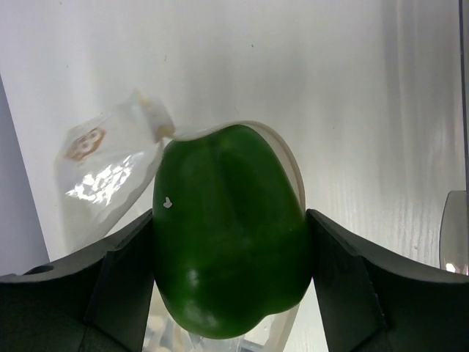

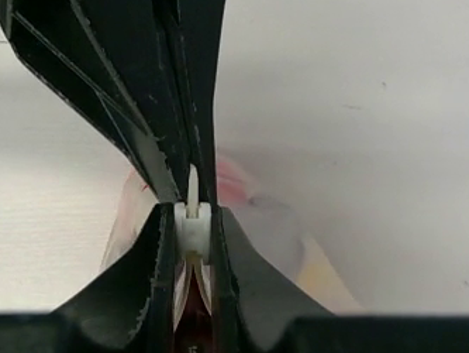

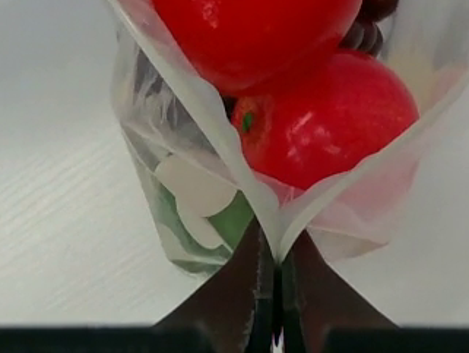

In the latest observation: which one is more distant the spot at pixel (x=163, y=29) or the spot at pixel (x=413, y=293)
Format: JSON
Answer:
{"result": "spot at pixel (x=413, y=293)"}
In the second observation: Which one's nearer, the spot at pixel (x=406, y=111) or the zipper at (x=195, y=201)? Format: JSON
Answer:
{"result": "zipper at (x=195, y=201)"}
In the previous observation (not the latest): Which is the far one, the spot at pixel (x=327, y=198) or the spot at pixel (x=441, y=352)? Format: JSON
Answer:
{"result": "spot at pixel (x=327, y=198)"}
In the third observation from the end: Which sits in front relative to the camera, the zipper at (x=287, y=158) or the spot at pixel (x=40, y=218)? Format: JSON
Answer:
{"result": "zipper at (x=287, y=158)"}
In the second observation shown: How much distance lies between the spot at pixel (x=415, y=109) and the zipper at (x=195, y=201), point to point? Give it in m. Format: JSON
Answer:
{"result_m": 0.33}
